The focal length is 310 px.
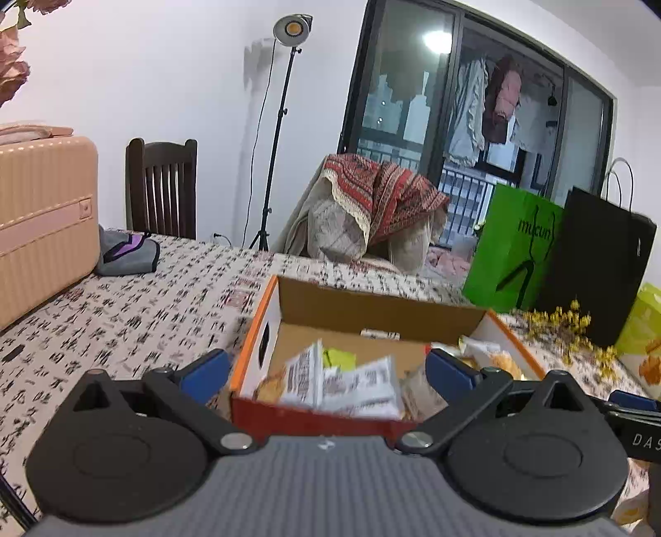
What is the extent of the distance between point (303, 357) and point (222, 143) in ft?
4.802

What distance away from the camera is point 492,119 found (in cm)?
227.7

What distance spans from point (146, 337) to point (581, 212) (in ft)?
2.770

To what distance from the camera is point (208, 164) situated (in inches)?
50.65

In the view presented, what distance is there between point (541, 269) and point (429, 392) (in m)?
0.501

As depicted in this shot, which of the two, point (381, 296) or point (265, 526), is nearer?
point (265, 526)

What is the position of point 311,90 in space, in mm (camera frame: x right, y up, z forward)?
(-100, 1088, 1583)

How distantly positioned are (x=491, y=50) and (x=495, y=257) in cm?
268.3

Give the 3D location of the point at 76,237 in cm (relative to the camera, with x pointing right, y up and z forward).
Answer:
(-38.9, 5.8, 35.7)

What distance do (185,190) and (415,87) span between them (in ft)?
5.456

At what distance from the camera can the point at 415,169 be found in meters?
2.030

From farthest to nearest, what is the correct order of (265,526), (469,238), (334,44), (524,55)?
(469,238) → (524,55) → (334,44) → (265,526)

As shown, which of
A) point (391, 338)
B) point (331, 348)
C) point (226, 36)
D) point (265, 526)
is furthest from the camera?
point (226, 36)

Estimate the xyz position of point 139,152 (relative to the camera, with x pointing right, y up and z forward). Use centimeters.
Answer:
(-51.2, 33.4, 67.5)

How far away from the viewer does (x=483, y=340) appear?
0.419 m

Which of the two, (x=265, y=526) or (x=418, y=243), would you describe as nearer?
(x=265, y=526)

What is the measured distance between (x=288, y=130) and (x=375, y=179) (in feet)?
2.514

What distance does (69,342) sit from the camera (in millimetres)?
275

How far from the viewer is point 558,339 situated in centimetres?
51.7

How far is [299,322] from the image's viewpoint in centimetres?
43.4

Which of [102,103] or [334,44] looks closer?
[102,103]

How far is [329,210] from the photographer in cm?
114.8

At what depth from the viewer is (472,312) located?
0.434 metres
